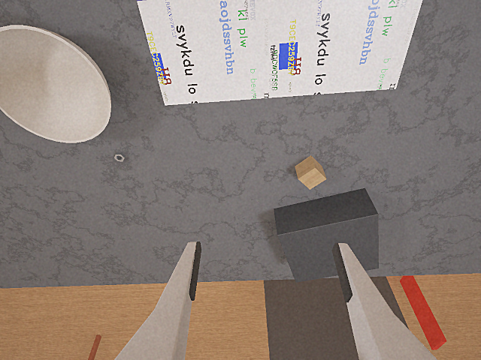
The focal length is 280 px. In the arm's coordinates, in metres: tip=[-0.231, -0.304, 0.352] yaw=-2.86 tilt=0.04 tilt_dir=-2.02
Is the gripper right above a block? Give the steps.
Block: pixel (310, 172)
Spot straight below the gripper: (249, 60)
Gap right in the picture ≈ 0.089 m
Gap up in the picture ≈ -0.149 m
Picture right, in the arm's axes = (cos(yaw), sin(yaw)) = (cos(-2.86), sin(-2.86)) = (-0.961, -0.278)
Picture up, in the arm's axes = (-sin(yaw), cos(yaw)) = (0.278, -0.961)
Move = gap right × picture right + gap up × picture up = 0.089 × (-0.961, -0.278) + (-0.149) × (0.278, -0.961) = (-0.127, 0.118) m
Target = tip + move = (-0.231, -0.304) + (-0.127, 0.118) = (-0.358, -0.186) m
Distance to move = √((-0.127)² + 0.118²) = 0.173 m
Lined up (within 0.02 m)? 0.173 ≥ 0.02, so no
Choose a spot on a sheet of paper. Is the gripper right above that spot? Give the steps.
Sheet of paper: pixel (276, 46)
Spot straight below the gripper: (249, 60)
Gap right in the picture ≈ 0.030 m
Gap up in the picture ≈ 0.015 m
Picture right, in the arm's axes = (cos(yaw), sin(yaw)) = (cos(-2.86), sin(-2.86)) = (-0.961, -0.278)
Picture up, in the arm's axes = (-sin(yaw), cos(yaw)) = (0.278, -0.961)
Move = gap right × picture right + gap up × picture up = 0.030 × (-0.961, -0.278) + 0.015 × (0.278, -0.961) = (-0.025, -0.023) m
Target = tip + move = (-0.231, -0.304) + (-0.025, -0.023) = (-0.256, -0.327) m
Distance to move = √((-0.025)² + (-0.023)²) = 0.034 m
Lined up (within 0.02 m)? 0.034 ≥ 0.02, so no
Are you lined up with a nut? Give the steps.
Nut: pixel (118, 157)
Spot straight below the gripper: (249, 60)
Gap right in the picture ≈ -0.195 m
Gap up in the picture ≈ -0.136 m
Picture right, in the arm's axes = (cos(yaw), sin(yaw)) = (cos(-2.86), sin(-2.86)) = (-0.961, -0.278)
Picture up, in the arm's axes = (-sin(yaw), cos(yaw)) = (0.278, -0.961)
Move = gap right × picture right + gap up × picture up = -0.195 × (-0.961, -0.278) + (-0.136) × (0.278, -0.961) = (0.150, 0.185) m
Target = tip + move = (-0.231, -0.304) + (0.150, 0.185) = (-0.081, -0.119) m
Distance to move = √(0.150² + 0.185²) = 0.238 m
Lined up (within 0.02 m)? 0.238 ≥ 0.02, so no
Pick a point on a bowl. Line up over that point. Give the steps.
Bowl: pixel (51, 85)
Spot straight below the gripper: (249, 60)
Gap right in the picture ≈ -0.243 m
Gap up in the picture ≈ -0.024 m
Picture right, in the arm's axes = (cos(yaw), sin(yaw)) = (cos(-2.86), sin(-2.86)) = (-0.961, -0.278)
Picture up, in the arm's axes = (-sin(yaw), cos(yaw)) = (0.278, -0.961)
Move = gap right × picture right + gap up × picture up = -0.243 × (-0.961, -0.278) + (-0.024) × (0.278, -0.961) = (0.227, 0.091) m
Target = tip + move = (-0.231, -0.304) + (0.227, 0.091) = (-0.004, -0.213) m
Distance to move = √(0.227² + 0.091²) = 0.245 m
Lined up to begin with (within 0.02 m)? 0.245 ≥ 0.02, so no
